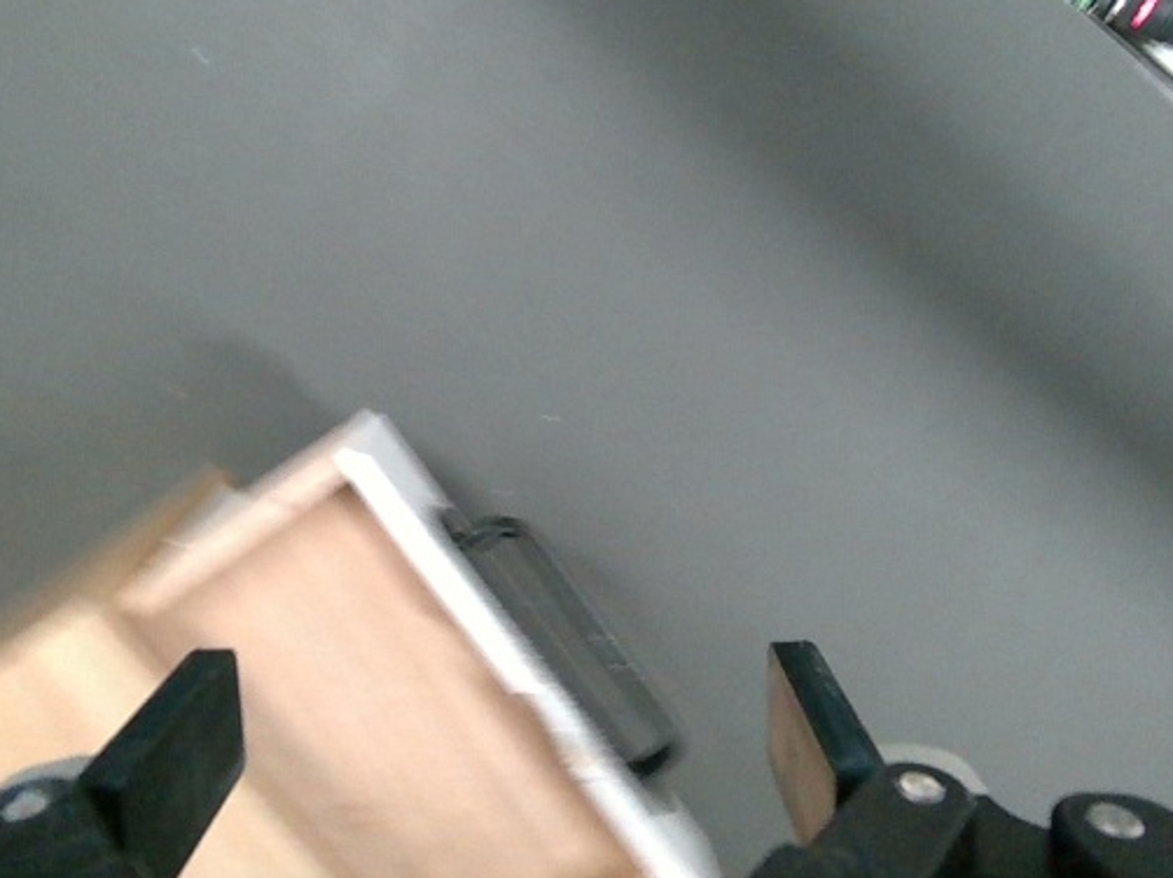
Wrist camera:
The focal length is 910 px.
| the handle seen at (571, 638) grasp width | 3.3 cm |
